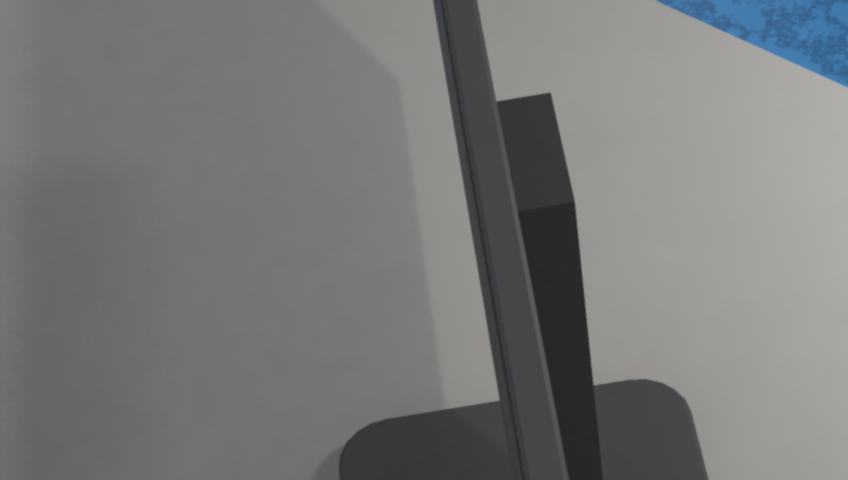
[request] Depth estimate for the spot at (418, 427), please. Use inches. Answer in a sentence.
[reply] In camera coordinates, the spot at (418, 427) has a depth of 37.1 inches.
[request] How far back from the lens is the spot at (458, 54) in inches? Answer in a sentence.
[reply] Seen from the camera, the spot at (458, 54) lies at a depth of 17.6 inches.
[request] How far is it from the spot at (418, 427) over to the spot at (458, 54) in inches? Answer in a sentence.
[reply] The segment joining the spot at (418, 427) and the spot at (458, 54) has a length of 20.1 inches.
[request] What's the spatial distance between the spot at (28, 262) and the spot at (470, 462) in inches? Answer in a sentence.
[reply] Taking depth into account, the spot at (28, 262) and the spot at (470, 462) are 11.5 inches apart.
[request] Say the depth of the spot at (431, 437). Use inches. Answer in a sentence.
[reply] Measured from the camera, the spot at (431, 437) is 36.9 inches away.
